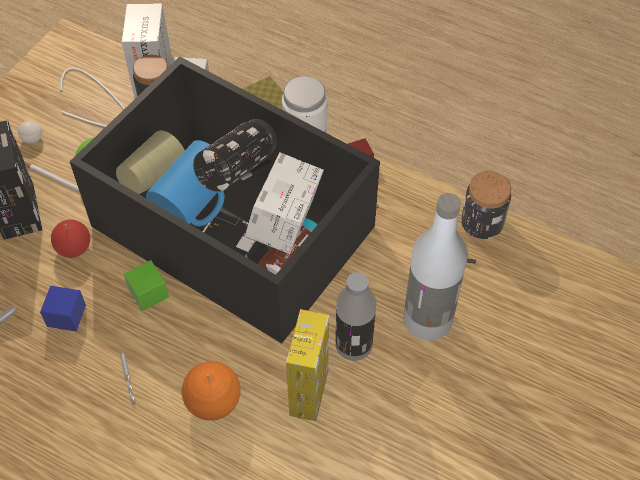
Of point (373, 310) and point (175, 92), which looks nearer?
point (373, 310)

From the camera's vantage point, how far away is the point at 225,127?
5.366 ft

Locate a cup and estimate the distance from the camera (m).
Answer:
(149, 162), 1.532 m

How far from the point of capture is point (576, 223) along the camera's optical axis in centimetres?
241.9

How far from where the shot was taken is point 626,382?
57.13 inches

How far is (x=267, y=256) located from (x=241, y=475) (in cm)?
32.9

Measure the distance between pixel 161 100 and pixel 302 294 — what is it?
1.307ft

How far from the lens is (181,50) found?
2.749 meters

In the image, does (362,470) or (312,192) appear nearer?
(362,470)

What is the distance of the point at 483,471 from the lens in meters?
1.375

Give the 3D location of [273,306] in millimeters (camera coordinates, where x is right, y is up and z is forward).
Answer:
(-66, -94, 1404)

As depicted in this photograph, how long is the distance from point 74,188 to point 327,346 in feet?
1.800

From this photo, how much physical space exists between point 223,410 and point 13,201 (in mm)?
475

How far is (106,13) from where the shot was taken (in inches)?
111.46

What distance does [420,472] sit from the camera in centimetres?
137.5

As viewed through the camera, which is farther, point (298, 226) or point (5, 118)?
point (5, 118)

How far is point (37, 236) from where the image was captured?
1.597 meters

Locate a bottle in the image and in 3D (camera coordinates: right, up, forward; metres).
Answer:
[355,318], at (0.049, -0.109, 1.367)

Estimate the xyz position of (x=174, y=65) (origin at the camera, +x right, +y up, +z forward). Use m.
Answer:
(-0.232, 0.278, 1.572)
